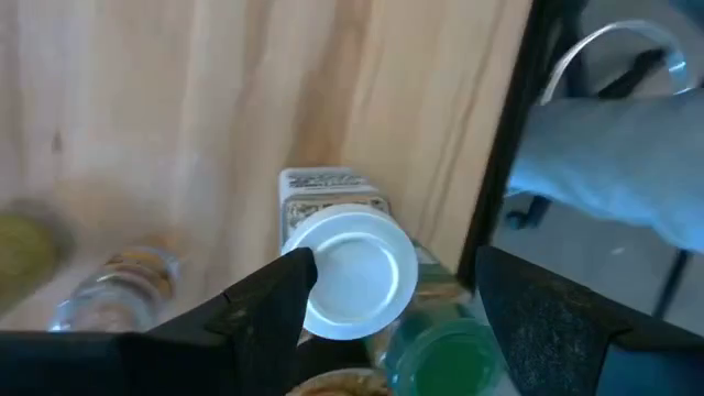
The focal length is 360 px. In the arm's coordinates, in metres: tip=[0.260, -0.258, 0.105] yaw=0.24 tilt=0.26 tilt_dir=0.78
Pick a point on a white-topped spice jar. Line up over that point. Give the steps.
White-topped spice jar: pixel (352, 270)
Going straight down, the gripper lands at: (381, 255)
Offset right in the image ≈ -0.009 m
Offset up in the image ≈ -0.004 m
Image right, in the arm's axes = (cos(yaw), sin(yaw)) = (cos(0.24), sin(0.24)) = (0.971, 0.238)
Image up, in the arm's axes = (-sin(yaw), cos(yaw)) = (-0.238, 0.971)
Move = offset right × image right + offset up × image up = -0.009 × (0.971, 0.238) + (-0.004) × (-0.238, 0.971) = (-0.008, -0.006) m
New position = tip + move = (0.260, -0.258) + (-0.008, -0.006) = (0.252, -0.264) m
Distance to move = √((-0.008)² + (-0.006)²) = 0.010 m
Already lined up (within 0.02 m)? 0.010 < 0.02, so yes
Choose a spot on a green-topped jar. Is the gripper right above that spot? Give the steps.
Green-topped jar: pixel (440, 352)
Going straight down, the gripper lands at: (381, 255)
Offset right in the image ≈ 0.024 m
Offset up in the image ≈ -0.041 m
Image right, in the arm's axes = (cos(yaw), sin(yaw)) = (cos(0.24), sin(0.24)) = (0.971, 0.238)
Image up, in the arm's axes = (-sin(yaw), cos(yaw)) = (-0.238, 0.971)
Move = offset right × image right + offset up × image up = 0.024 × (0.971, 0.238) + (-0.041) × (-0.238, 0.971) = (0.033, -0.034) m
New position = tip + move = (0.260, -0.258) + (0.033, -0.034) = (0.293, -0.292) m
Distance to move = √(0.033² + (-0.034)²) = 0.047 m
Lined up (within 0.02 m)? 0.047 ≥ 0.02, so no
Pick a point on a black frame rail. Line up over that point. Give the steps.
Black frame rail: pixel (501, 177)
Going straight down, the gripper lands at: (381, 255)
Offset right in the image ≈ 0.117 m
Offset up in the image ≈ 0.005 m
Image right, in the arm's axes = (cos(yaw), sin(yaw)) = (cos(0.24), sin(0.24)) = (0.971, 0.238)
Image up, in the arm's axes = (-sin(yaw), cos(yaw)) = (-0.238, 0.971)
Move = offset right × image right + offset up × image up = 0.117 × (0.971, 0.238) + 0.005 × (-0.238, 0.971) = (0.112, 0.033) m
New position = tip + move = (0.260, -0.258) + (0.112, 0.033) = (0.372, -0.225) m
Distance to move = √(0.112² + 0.033²) = 0.117 m
Already lined up (within 0.02 m)? 0.117 ≥ 0.02, so no
